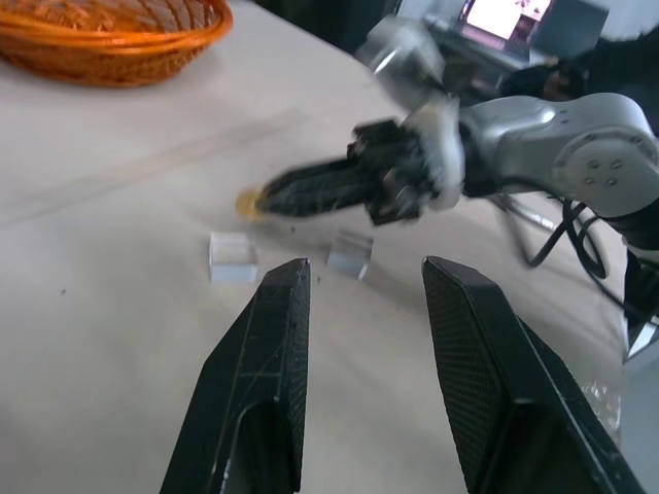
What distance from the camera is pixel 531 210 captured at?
452 mm

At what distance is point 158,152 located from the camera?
34.4 centimetres

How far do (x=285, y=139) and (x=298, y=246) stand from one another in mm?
166

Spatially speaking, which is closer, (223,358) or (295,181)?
(223,358)

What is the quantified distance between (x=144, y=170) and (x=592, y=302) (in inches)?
15.85

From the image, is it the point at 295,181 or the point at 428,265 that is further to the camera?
the point at 295,181

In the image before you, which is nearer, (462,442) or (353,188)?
(462,442)

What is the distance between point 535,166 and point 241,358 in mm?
233

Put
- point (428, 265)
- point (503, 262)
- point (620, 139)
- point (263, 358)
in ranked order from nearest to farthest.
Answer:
point (263, 358)
point (428, 265)
point (620, 139)
point (503, 262)

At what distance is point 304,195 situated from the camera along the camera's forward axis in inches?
10.22

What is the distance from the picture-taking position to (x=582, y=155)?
0.747ft

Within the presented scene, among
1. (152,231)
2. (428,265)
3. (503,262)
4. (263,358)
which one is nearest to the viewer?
(263,358)

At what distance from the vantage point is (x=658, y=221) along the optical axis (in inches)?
9.69

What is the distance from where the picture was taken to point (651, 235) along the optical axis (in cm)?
25.4

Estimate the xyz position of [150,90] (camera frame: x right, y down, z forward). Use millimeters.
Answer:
(-185, -165, 416)

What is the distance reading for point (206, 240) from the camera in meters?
0.282

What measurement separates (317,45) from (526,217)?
481 mm

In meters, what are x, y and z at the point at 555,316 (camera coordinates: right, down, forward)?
(0.188, 0.057, 0.335)

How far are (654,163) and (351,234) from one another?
191 mm

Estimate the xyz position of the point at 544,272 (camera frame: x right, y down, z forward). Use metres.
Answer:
(0.199, 0.022, 0.373)

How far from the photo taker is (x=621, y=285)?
0.384 meters

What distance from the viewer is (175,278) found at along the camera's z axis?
252mm
